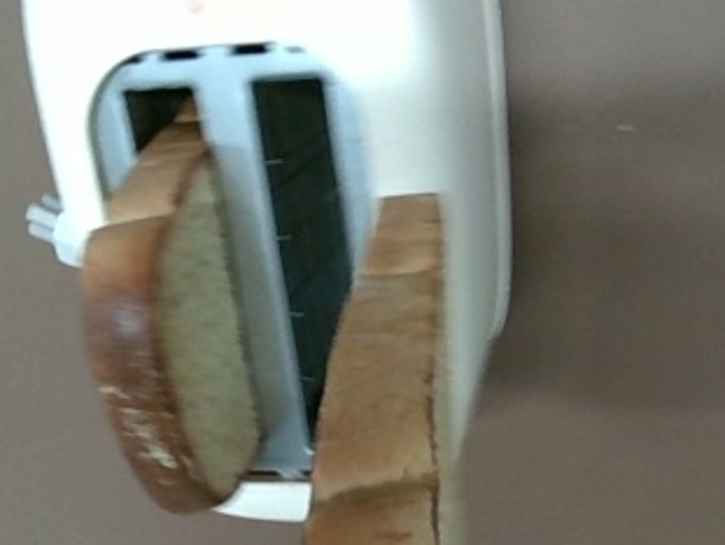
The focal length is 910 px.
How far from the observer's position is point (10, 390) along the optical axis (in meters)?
0.54

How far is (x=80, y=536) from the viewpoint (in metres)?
0.57

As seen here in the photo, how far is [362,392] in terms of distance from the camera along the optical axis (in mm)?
135

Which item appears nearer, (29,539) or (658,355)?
(658,355)

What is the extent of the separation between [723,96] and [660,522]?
23.0 cm

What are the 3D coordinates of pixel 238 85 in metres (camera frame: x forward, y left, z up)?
(0.285, 0.037, 0.056)

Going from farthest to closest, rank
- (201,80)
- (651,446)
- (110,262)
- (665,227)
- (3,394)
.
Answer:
(3,394) → (651,446) → (665,227) → (201,80) → (110,262)

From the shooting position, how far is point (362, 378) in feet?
0.45

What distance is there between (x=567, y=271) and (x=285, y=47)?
0.22 metres

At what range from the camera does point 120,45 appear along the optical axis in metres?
0.28

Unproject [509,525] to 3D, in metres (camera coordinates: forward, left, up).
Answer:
(0.498, -0.083, -0.144)

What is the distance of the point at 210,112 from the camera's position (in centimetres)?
29.0

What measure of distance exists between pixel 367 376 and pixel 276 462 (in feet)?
0.65

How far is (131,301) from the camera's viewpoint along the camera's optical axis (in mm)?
241

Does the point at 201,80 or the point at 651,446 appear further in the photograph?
the point at 651,446

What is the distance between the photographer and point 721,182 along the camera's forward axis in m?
0.41

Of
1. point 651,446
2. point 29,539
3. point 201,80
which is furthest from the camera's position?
point 29,539

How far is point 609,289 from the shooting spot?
17.33 inches

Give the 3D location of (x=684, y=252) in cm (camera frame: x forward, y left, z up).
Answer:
(42.5, -15.5, 1.0)

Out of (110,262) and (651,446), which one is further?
(651,446)

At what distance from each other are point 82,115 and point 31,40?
26 millimetres

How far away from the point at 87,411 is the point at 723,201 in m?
0.37
